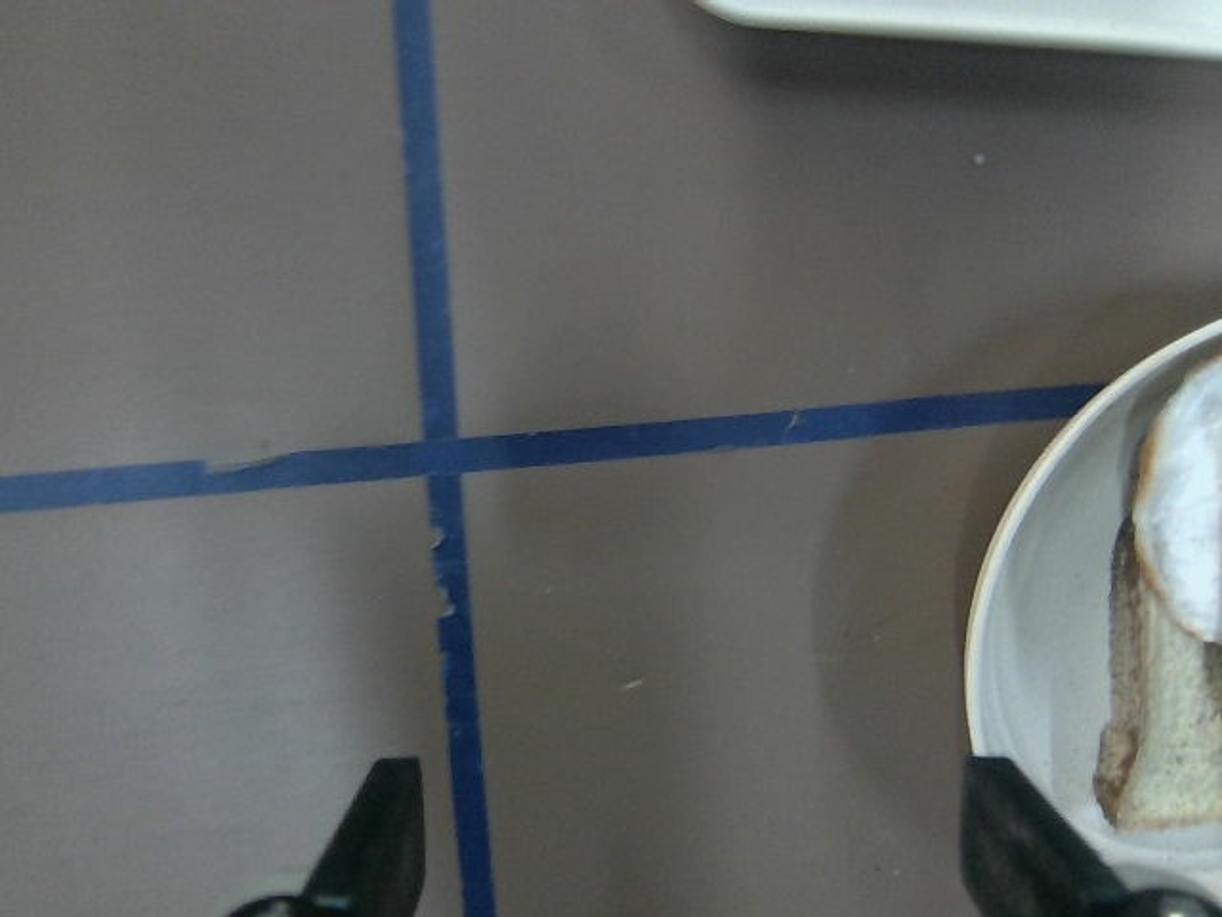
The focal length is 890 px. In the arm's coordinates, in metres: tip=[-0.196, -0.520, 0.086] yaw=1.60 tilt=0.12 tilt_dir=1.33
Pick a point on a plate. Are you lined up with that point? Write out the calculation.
Plate: at (1037, 686)
Where the gripper would land: (620, 606)
Offset right in the picture ≈ 0.128 m
Offset up in the picture ≈ -0.032 m
Picture right, in the arm's axes = (cos(yaw), sin(yaw)) = (cos(1.60), sin(1.60)) = (-0.029, 1.000)
Picture up, in the arm's axes = (-sin(yaw), cos(yaw)) = (-1.000, -0.029)
Move = offset right * picture right + offset up * picture up = 0.128 * (-0.029, 1.000) + (-0.032) * (-1.000, -0.029) = (0.028, 0.129) m
New position = tip + move = (-0.196, -0.520) + (0.028, 0.129) = (-0.168, -0.391) m
Length of the move = sqrt(0.028^2 + 0.129^2) = 0.132 m
Lined up (within 0.02 m)? 0.132 >= 0.02, so no
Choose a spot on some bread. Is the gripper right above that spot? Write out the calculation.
Bread: at (1159, 746)
Where the gripper would land: (620, 606)
Offset right in the picture ≈ 0.161 m
Offset up in the picture ≈ -0.048 m
Picture right, in the arm's axes = (cos(yaw), sin(yaw)) = (cos(1.60), sin(1.60)) = (-0.029, 1.000)
Picture up, in the arm's axes = (-sin(yaw), cos(yaw)) = (-1.000, -0.029)
Move = offset right * picture right + offset up * picture up = 0.161 * (-0.029, 1.000) + (-0.048) * (-1.000, -0.029) = (0.043, 0.162) m
New position = tip + move = (-0.196, -0.520) + (0.043, 0.162) = (-0.153, -0.358) m
Length of the move = sqrt(0.043^2 + 0.162^2) = 0.168 m
Lined up (within 0.02 m)? 0.168 >= 0.02, so no
